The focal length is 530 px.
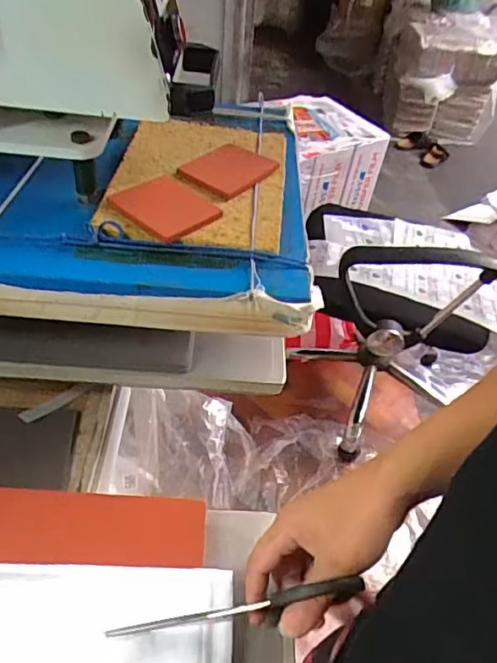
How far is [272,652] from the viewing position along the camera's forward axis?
0.400m

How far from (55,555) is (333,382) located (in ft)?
4.971

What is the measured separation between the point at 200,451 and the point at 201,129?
23.19 inches

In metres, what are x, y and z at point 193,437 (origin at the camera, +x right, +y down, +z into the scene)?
(-0.101, 0.197, 0.992)

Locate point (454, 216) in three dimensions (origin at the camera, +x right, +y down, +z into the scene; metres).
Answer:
(0.814, -0.456, 2.107)

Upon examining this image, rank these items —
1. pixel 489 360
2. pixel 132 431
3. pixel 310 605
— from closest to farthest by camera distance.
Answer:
pixel 310 605 → pixel 132 431 → pixel 489 360

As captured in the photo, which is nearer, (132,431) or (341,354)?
(132,431)

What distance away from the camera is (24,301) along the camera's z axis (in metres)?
0.478

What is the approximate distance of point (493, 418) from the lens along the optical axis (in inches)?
15.01

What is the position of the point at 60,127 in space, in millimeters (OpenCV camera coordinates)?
(-173, -188, 491)

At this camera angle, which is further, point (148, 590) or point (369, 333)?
point (369, 333)

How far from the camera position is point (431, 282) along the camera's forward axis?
1362 millimetres

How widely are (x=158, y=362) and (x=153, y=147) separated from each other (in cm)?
25.4

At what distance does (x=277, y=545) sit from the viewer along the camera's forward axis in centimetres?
38.8

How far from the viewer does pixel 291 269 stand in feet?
1.653

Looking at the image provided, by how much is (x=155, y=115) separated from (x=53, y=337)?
25.0 cm

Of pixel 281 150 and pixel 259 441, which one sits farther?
pixel 259 441

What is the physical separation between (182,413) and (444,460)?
642mm

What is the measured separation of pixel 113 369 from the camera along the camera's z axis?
0.580 meters

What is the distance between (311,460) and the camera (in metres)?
1.580

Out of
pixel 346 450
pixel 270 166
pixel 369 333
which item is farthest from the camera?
pixel 346 450

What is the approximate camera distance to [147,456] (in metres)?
1.090

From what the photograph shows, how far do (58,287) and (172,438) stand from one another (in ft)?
1.927
